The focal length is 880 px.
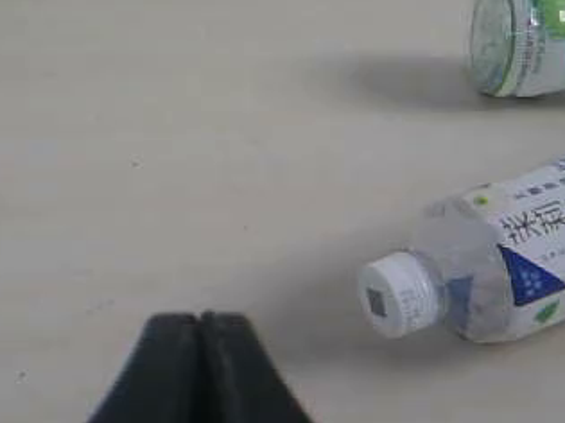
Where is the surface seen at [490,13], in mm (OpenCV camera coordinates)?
(120, -115, 519)

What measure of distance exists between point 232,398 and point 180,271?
0.312m

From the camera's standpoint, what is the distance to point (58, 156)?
467 millimetres

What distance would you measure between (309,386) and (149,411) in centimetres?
27.1

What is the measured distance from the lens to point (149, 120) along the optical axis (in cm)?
50.1

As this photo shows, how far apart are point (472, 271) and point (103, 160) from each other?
21.2 centimetres

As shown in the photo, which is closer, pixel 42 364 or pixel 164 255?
pixel 42 364

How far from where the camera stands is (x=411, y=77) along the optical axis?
55.6cm

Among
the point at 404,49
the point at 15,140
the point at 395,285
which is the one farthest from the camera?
the point at 404,49

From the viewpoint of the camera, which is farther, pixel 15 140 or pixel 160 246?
pixel 15 140

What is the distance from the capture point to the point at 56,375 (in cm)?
35.0

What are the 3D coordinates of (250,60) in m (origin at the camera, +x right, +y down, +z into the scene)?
(-0.021, -0.098, 0.566)

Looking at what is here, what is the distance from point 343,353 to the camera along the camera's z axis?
1.215 feet

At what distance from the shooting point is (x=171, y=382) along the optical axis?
9.6 centimetres

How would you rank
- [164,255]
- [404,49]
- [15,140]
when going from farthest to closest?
[404,49]
[15,140]
[164,255]

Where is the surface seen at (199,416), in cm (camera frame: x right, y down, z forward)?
(-0.9, 2.3, 9.9)

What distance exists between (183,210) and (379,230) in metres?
0.096

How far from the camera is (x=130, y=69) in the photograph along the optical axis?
549 mm

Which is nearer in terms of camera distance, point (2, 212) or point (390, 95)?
point (2, 212)

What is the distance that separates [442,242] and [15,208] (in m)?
0.209

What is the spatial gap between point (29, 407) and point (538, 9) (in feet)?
1.117

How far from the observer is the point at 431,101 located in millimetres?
535

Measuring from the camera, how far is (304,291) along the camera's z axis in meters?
0.398
